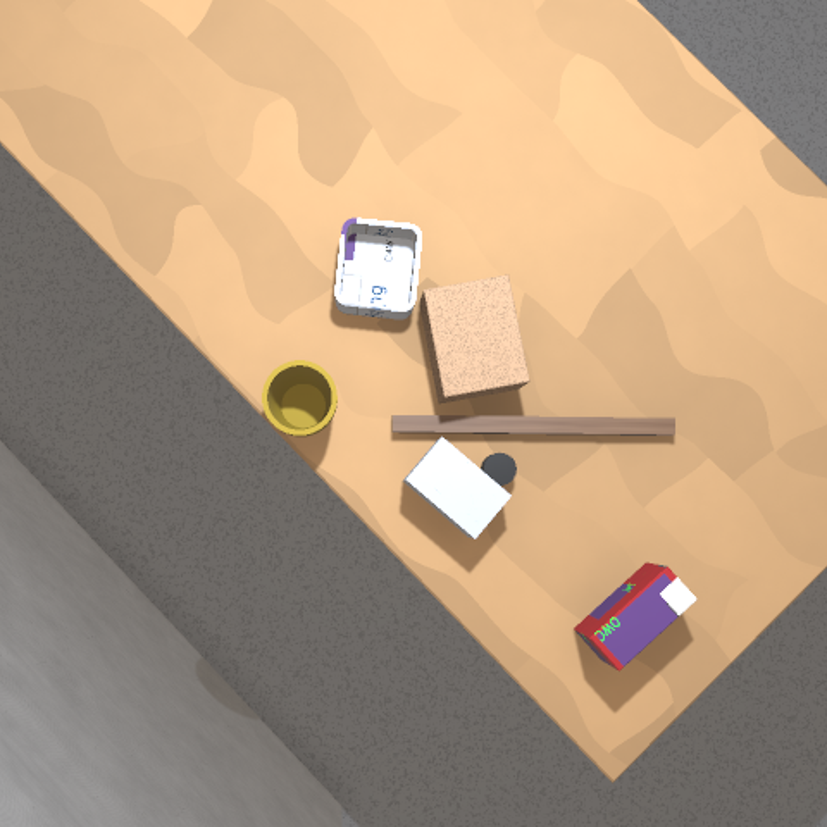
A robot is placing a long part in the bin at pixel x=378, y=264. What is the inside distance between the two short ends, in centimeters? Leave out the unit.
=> 6.7
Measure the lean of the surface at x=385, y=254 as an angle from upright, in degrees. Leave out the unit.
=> 90
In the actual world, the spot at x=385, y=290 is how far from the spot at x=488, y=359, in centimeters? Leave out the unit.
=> 12.1
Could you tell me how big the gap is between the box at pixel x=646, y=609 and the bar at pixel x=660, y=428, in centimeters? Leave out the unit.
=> 10.9
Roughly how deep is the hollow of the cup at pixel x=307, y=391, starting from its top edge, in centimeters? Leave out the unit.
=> 7.0
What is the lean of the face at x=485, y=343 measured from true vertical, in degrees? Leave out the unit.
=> 90
